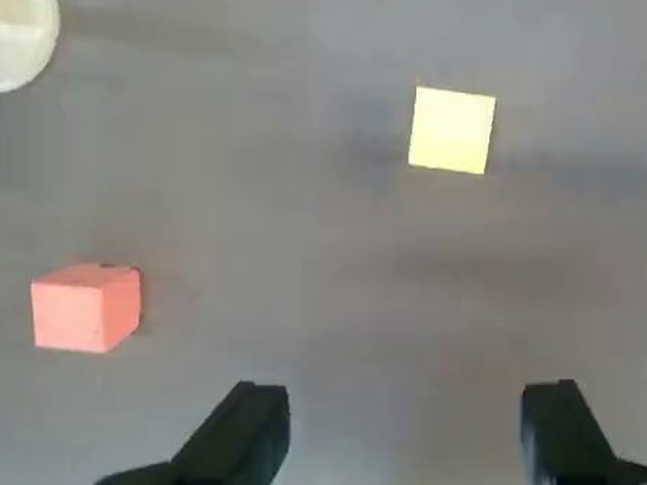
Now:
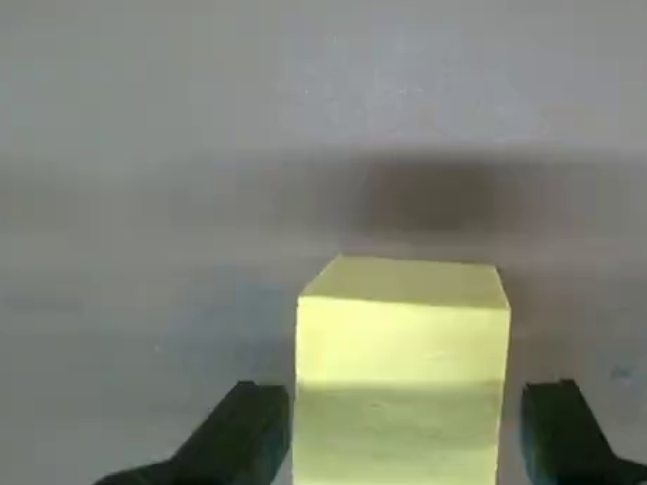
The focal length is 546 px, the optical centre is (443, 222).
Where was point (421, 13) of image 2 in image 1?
out of view
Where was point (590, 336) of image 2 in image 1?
[534, 136]
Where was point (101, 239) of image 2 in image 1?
[319, 76]
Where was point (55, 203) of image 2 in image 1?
[300, 58]
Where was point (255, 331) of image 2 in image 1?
[384, 123]
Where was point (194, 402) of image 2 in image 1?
[354, 155]
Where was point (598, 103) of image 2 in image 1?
[545, 28]
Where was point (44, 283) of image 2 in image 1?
[291, 94]
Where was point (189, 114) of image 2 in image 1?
[364, 21]
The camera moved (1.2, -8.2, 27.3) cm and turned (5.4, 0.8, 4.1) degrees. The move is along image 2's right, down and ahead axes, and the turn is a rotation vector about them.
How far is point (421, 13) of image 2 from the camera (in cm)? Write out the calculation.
In image 1: out of view, so can't triangulate
Estimated depth ≈ 20.2 cm
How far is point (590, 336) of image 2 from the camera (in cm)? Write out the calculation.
In image 1: (534, 136)
Lens distortion: small
Corrected for the turn = (534, 136) rotated by (-5.4, -0.8, -4.1) degrees = (521, 182)
Parallax in y = 182 − 336 = -154 px
Pixels from centre = 182 − 222 = -40 px
Depth = (focal length × move down − pixels from centre × move ahead) ÷ parallax = (546 × (-8.2) − (-40) × 27.3) ÷ (-154) = (-4477.2 − (-1092)) ÷ (-154) = -3385.2 ÷ (-154) = 22.0 cm
